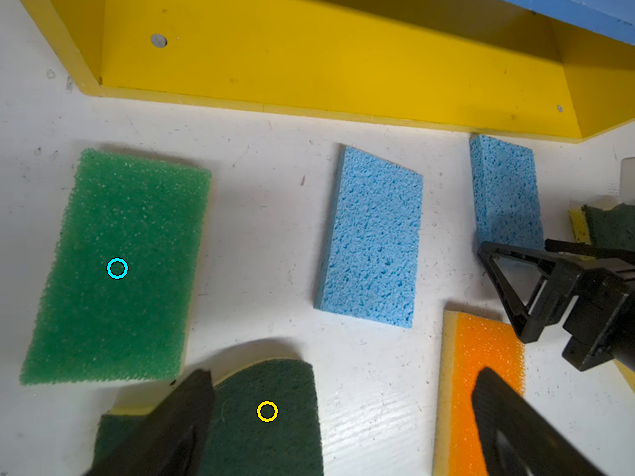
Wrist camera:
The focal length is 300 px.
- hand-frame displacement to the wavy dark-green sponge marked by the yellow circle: 0.040 m left, 0.085 m down and 0.045 m forward
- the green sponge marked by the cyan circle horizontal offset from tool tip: 0.119 m left
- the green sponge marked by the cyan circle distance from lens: 0.163 m
